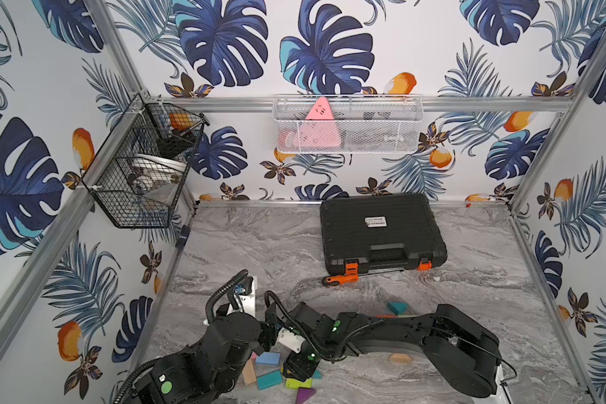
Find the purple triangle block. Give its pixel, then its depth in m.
(303, 394), 0.816 m
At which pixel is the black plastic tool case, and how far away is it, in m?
(364, 232), 1.085 m
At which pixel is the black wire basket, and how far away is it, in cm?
(135, 179), 84.9 cm
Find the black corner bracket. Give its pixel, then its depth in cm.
(186, 229), 116.3 cm
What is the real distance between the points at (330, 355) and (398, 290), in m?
0.405
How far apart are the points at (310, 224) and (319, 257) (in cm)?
15.2
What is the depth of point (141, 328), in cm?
97.5
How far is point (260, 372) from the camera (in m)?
0.866
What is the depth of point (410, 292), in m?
1.014
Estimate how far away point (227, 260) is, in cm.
108.6
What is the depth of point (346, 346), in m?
0.647
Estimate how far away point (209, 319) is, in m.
0.478
